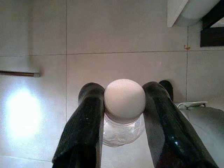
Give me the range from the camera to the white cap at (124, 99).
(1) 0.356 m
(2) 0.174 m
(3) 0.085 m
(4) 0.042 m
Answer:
(3) 0.085 m
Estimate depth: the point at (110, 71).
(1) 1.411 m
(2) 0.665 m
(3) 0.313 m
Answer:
(2) 0.665 m
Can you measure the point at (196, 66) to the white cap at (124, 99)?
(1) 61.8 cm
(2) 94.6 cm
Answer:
(1) 61.8 cm
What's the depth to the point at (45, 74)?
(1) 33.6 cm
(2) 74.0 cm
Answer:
(2) 74.0 cm
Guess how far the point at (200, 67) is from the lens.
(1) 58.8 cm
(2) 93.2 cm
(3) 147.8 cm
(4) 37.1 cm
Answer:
(1) 58.8 cm
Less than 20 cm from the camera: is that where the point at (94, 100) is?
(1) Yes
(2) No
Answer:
(1) Yes
